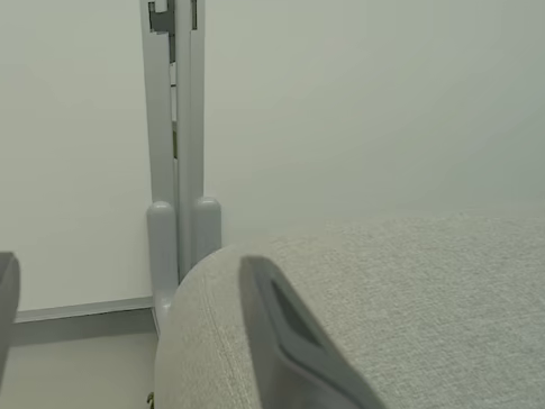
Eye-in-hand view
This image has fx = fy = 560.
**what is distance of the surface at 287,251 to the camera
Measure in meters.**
0.433 m

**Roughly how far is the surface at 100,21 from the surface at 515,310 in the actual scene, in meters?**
0.533 m

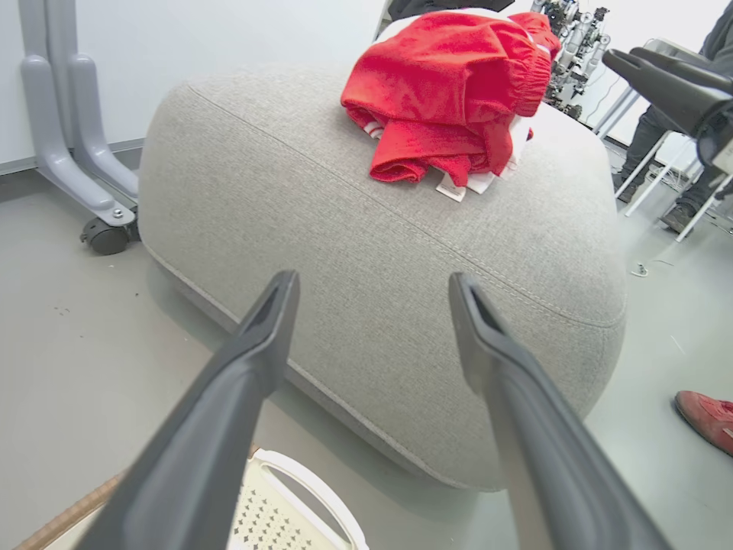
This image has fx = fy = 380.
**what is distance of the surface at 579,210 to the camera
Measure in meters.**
0.411 m

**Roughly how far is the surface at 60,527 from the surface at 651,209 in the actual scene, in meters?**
2.600 m

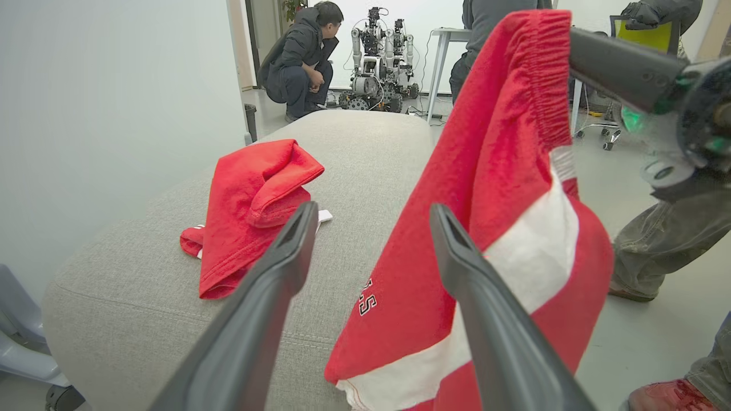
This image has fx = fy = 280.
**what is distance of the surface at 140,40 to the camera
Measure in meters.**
0.740 m

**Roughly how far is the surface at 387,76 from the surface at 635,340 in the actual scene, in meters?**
2.798 m

